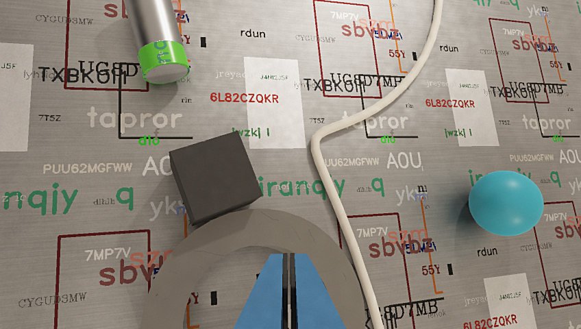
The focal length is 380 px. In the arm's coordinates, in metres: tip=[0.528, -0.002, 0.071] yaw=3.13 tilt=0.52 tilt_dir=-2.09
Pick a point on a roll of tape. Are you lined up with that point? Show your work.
Roll of tape: at (243, 234)
Where the gripper would land: (242, 265)
Gap right in the image ~ -0.004 m
Gap up in the image ~ 0.017 m
Image right, in the arm's axes = (cos(yaw), sin(yaw)) = (cos(3.13), sin(3.13)) = (-1.000, 0.012)
Image up, in the arm's axes = (-sin(yaw), cos(yaw)) = (-0.012, -1.000)
Move = gap right * image right + gap up * image up = -0.004 * (-1.000, 0.012) + 0.017 * (-0.012, -1.000) = (0.004, -0.017) m
New position = tip + move = (0.528, -0.002) + (0.004, -0.017) = (0.532, -0.019) m
Distance to move = sqrt(0.004**2 + (-0.017)**2) = 0.017 m
Lined up (within 0.02 m)? 0.017 < 0.02, so yes
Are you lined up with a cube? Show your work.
Cube: at (214, 177)
Where the gripper would land: (242, 265)
Gap right in the image ~ -0.021 m
Gap up in the image ~ 0.044 m
Image right, in the arm's axes = (cos(yaw), sin(yaw)) = (cos(3.13), sin(3.13)) = (-1.000, 0.012)
Image up, in the arm's axes = (-sin(yaw), cos(yaw)) = (-0.012, -1.000)
Move = gap right * image right + gap up * image up = -0.021 * (-1.000, 0.012) + 0.044 * (-0.012, -1.000) = (0.020, -0.044) m
New position = tip + move = (0.528, -0.002) + (0.020, -0.044) = (0.548, -0.046) m
Distance to move = sqrt(0.020**2 + (-0.044)**2) = 0.048 m
Lined up (within 0.02 m)? 0.048 >= 0.02, so no
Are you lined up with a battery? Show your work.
Battery: at (157, 40)
Where the gripper would land: (242, 265)
Gap right in the image ~ -0.052 m
Gap up in the image ~ 0.119 m
Image right, in the arm's axes = (cos(yaw), sin(yaw)) = (cos(3.13), sin(3.13)) = (-1.000, 0.012)
Image up, in the arm's axes = (-sin(yaw), cos(yaw)) = (-0.012, -1.000)
Move = gap right * image right + gap up * image up = -0.052 * (-1.000, 0.012) + 0.119 * (-0.012, -1.000) = (0.051, -0.120) m
New position = tip + move = (0.528, -0.002) + (0.051, -0.120) = (0.579, -0.122) m
Distance to move = sqrt(0.051**2 + (-0.120)**2) = 0.130 m
Lined up (within 0.02 m)? 0.130 >= 0.02, so no
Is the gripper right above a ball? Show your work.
Ball: at (505, 203)
Where the gripper would land: (242, 265)
Gap right in the image ~ 0.154 m
Gap up in the image ~ 0.034 m
Image right, in the arm's axes = (cos(yaw), sin(yaw)) = (cos(3.13), sin(3.13)) = (-1.000, 0.012)
Image up, in the arm's axes = (-sin(yaw), cos(yaw)) = (-0.012, -1.000)
Move = gap right * image right + gap up * image up = 0.154 * (-1.000, 0.012) + 0.034 * (-0.012, -1.000) = (-0.154, -0.032) m
New position = tip + move = (0.528, -0.002) + (-0.154, -0.032) = (0.374, -0.034) m
Distance to move = sqrt((-0.154)**2 + (-0.032)**2) = 0.157 m
Lined up (within 0.02 m)? 0.157 >= 0.02, so no
